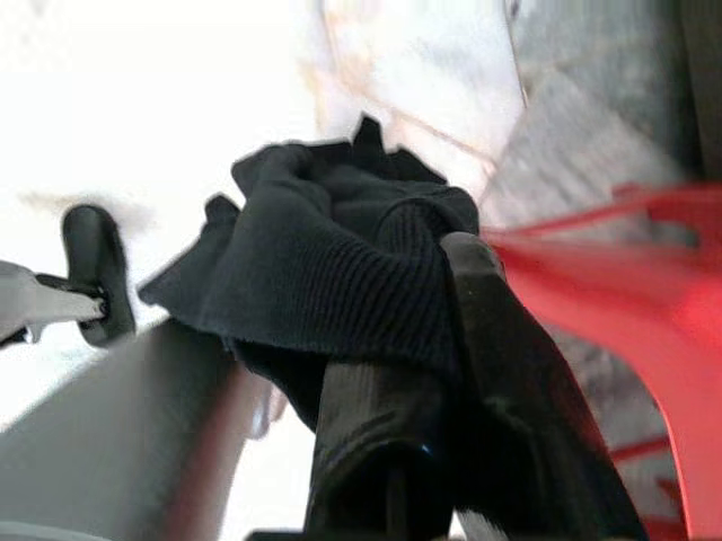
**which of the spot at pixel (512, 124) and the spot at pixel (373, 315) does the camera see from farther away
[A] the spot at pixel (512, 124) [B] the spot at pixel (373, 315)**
A

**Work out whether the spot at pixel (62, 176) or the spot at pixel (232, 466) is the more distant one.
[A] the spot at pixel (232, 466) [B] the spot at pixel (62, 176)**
B

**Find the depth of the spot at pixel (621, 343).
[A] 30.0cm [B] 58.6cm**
A

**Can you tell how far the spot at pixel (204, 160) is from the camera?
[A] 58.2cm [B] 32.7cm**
A

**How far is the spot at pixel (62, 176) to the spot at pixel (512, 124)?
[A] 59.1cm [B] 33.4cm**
A

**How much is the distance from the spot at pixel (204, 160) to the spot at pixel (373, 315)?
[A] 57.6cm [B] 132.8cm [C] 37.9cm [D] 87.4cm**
A

